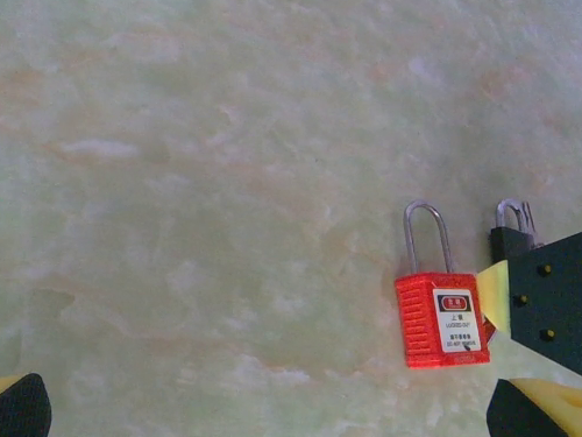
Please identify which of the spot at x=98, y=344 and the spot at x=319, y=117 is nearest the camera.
The spot at x=98, y=344
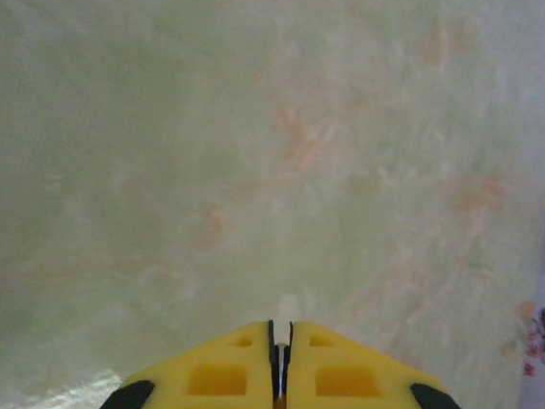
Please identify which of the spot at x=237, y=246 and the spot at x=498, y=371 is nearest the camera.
The spot at x=237, y=246
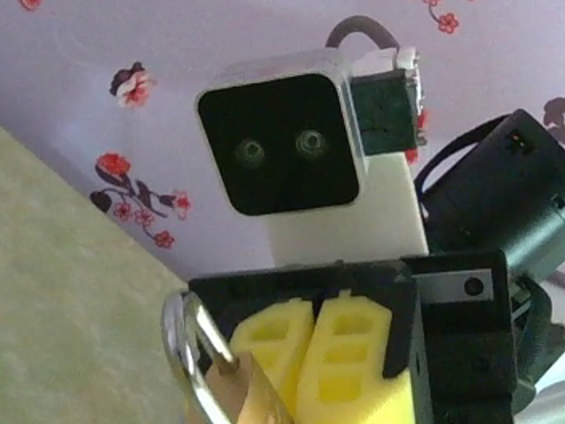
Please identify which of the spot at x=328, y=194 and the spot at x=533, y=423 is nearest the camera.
The spot at x=328, y=194
